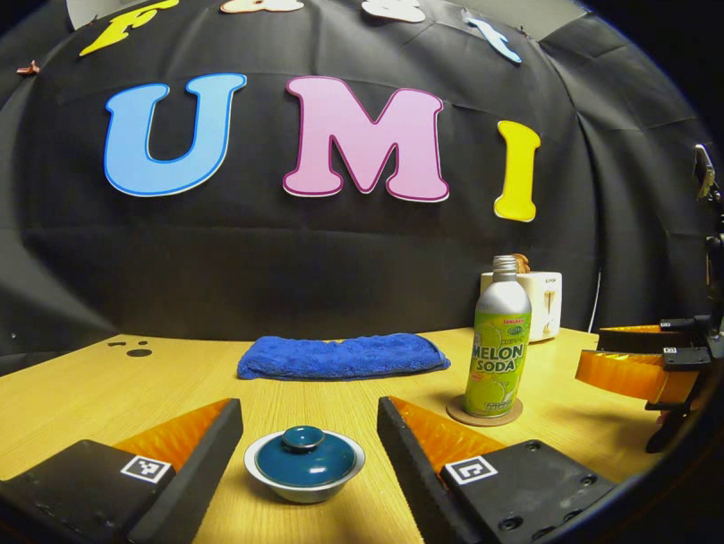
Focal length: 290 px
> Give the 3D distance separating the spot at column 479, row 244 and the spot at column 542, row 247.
Around 24.6 cm.
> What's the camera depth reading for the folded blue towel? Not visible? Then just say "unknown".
Around 44.1 cm.
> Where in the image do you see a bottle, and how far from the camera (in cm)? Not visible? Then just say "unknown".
column 500, row 352, 24.7 cm
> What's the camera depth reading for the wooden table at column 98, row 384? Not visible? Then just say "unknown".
Around 26.0 cm.
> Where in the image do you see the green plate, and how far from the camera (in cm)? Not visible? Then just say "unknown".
unknown
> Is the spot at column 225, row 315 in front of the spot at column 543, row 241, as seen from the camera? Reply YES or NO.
YES.
